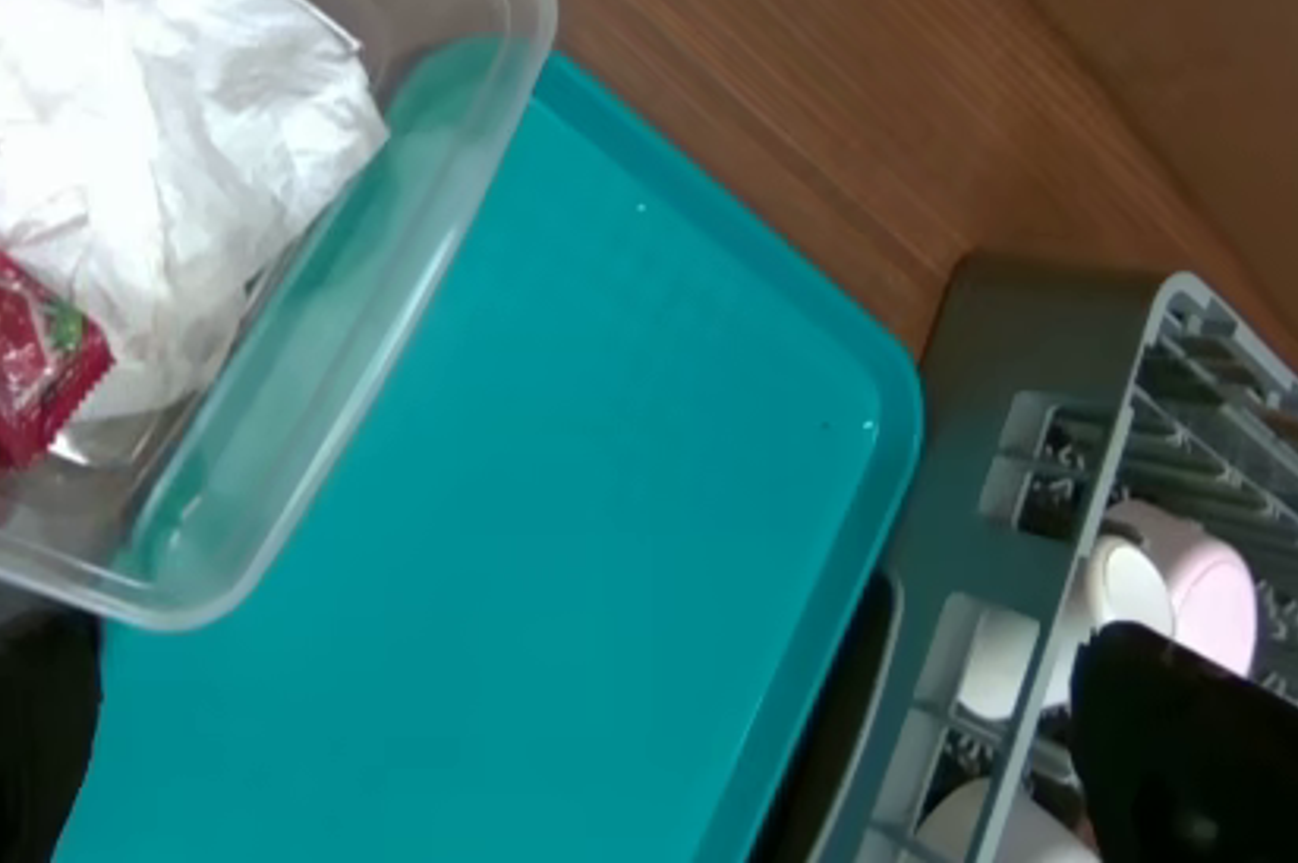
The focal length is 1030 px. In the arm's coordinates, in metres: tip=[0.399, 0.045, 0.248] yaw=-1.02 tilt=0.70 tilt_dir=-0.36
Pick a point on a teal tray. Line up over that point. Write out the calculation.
Teal tray: at (505, 678)
Going straight down, the gripper lands at: (132, 377)
Error right in the picture ~ 0.135 m
Error up in the picture ~ -0.126 m
Picture right, in the arm's axes = (cos(yaw), sin(yaw)) = (cos(-1.02), sin(-1.02)) = (0.523, -0.852)
Picture up, in the arm's axes = (-sin(yaw), cos(yaw)) = (0.852, 0.523)
Move = error right * picture right + error up * picture up = 0.135 * (0.523, -0.852) + (-0.126) * (0.852, 0.523) = (-0.037, -0.181) m
Target = tip + move = (0.399, 0.045) + (-0.037, -0.181) = (0.362, -0.136) m
Length of the move = sqrt((-0.037)**2 + (-0.181)**2) = 0.185 m
Lined up already (within 0.02 m)? 0.185 >= 0.02, so no
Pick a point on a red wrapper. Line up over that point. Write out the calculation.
Red wrapper: at (1, 344)
Going straight down, the gripper lands at: (132, 377)
Error right in the picture ~ -0.033 m
Error up in the picture ~ 0.012 m
Picture right, in the arm's axes = (cos(yaw), sin(yaw)) = (cos(-1.02), sin(-1.02)) = (0.523, -0.852)
Picture up, in the arm's axes = (-sin(yaw), cos(yaw)) = (0.852, 0.523)
Move = error right * picture right + error up * picture up = -0.033 * (0.523, -0.852) + 0.012 * (0.852, 0.523) = (-0.007, 0.034) m
Target = tip + move = (0.399, 0.045) + (-0.007, 0.034) = (0.392, 0.079) m
Length of the move = sqrt((-0.007)**2 + 0.034**2) = 0.035 m
Lined up already (within 0.02 m)? 0.035 >= 0.02, so no
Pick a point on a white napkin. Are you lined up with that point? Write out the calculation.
White napkin: at (77, 64)
Going straight down, the gripper lands at: (132, 377)
Error right in the picture ~ -0.014 m
Error up in the picture ~ 0.085 m
Picture right, in the arm's axes = (cos(yaw), sin(yaw)) = (cos(-1.02), sin(-1.02)) = (0.523, -0.852)
Picture up, in the arm's axes = (-sin(yaw), cos(yaw)) = (0.852, 0.523)
Move = error right * picture right + error up * picture up = -0.014 * (0.523, -0.852) + 0.085 * (0.852, 0.523) = (0.065, 0.056) m
Target = tip + move = (0.399, 0.045) + (0.065, 0.056) = (0.464, 0.101) m
Length of the move = sqrt(0.065**2 + 0.056**2) = 0.086 m
Lined up (within 0.02 m)? 0.086 >= 0.02, so no
